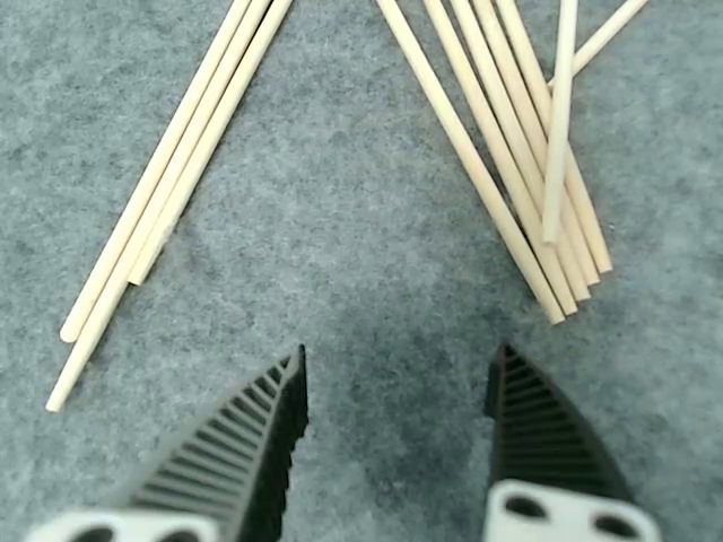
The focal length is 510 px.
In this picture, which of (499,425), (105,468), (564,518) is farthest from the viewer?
(105,468)

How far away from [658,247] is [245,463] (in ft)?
0.434

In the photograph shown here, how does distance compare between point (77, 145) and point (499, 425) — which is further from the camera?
point (77, 145)

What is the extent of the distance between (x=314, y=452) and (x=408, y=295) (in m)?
0.052

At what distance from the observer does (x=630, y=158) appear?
0.522 feet

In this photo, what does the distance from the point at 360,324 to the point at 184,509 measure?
81 millimetres

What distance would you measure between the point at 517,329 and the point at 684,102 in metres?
0.091

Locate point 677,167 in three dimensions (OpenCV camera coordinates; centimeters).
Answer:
(10.0, -3.0, 15.8)

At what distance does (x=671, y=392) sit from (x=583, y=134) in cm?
8.0

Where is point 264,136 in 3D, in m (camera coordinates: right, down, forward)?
(-0.028, -0.042, 0.168)

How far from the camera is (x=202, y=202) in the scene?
16.4 cm

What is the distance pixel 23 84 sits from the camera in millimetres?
178

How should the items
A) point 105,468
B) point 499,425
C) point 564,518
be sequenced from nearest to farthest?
point 564,518, point 499,425, point 105,468

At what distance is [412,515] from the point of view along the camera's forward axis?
0.140m

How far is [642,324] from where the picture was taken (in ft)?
0.486

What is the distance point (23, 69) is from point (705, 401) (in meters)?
0.240

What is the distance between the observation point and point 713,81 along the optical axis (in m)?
0.163

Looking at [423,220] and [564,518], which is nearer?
[564,518]

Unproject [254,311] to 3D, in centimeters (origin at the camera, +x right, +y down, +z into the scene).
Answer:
(-2.9, 1.4, 15.5)

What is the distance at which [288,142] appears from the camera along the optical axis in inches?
6.59

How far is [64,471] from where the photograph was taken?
14.8 centimetres

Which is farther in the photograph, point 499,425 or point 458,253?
point 458,253

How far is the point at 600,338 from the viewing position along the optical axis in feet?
0.486
